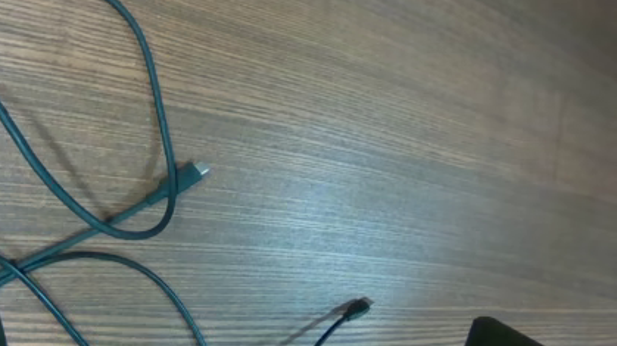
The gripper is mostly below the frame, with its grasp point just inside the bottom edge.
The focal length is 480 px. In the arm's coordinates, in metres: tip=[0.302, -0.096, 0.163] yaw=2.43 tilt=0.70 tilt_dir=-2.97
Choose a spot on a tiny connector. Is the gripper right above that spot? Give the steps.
Tiny connector: at (360, 306)
Going straight down, the gripper lands at: (78, 248)
Offset right in the image: about 0.199 m
Offset up in the image: about -0.050 m
Image right, in the arm's axes = (cos(yaw), sin(yaw)) = (cos(2.43), sin(2.43)) = (-0.757, 0.653)
Image up, in the arm's axes = (-sin(yaw), cos(yaw)) = (-0.653, -0.757)
Move = offset right * image right + offset up * image up = 0.199 * (-0.757, 0.653) + (-0.050) * (-0.653, -0.757) = (-0.118, 0.168) m
Target = tip + move = (0.302, -0.096) + (-0.118, 0.168) = (0.184, 0.072) m
Distance to move = sqrt((-0.118)^2 + 0.168^2) = 0.205 m
Lined up (within 0.02 m)? 0.205 >= 0.02, so no
